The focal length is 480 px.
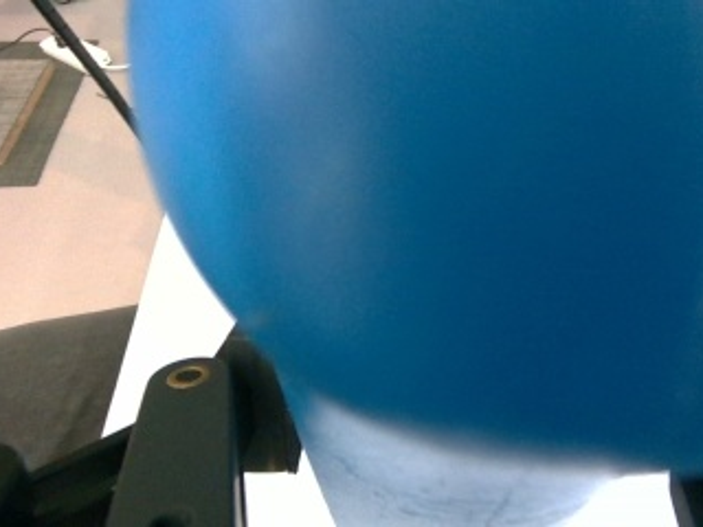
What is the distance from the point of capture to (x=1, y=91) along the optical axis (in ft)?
4.716

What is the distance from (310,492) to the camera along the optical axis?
0.799 ft

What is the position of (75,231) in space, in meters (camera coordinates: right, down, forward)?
(-0.654, -0.076, 1.184)

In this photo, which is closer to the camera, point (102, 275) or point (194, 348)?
point (194, 348)

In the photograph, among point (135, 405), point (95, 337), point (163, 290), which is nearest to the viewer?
point (135, 405)

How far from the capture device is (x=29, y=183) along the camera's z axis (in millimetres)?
1274

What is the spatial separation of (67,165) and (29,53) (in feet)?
1.673

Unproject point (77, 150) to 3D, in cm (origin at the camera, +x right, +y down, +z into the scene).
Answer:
(-73.2, -30.4, 133.4)

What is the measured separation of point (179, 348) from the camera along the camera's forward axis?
0.945 ft

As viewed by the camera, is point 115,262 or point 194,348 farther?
point 115,262

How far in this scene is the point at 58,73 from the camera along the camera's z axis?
1.516 meters

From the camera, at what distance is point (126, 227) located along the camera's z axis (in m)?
1.186

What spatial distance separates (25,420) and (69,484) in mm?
388

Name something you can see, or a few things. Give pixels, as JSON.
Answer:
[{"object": "bottle", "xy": [517, 207]}]

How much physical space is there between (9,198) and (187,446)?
145.6 cm

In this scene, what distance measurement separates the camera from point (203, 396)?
78 millimetres

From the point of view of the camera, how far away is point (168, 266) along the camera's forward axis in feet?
1.043

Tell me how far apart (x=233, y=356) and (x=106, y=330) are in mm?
392
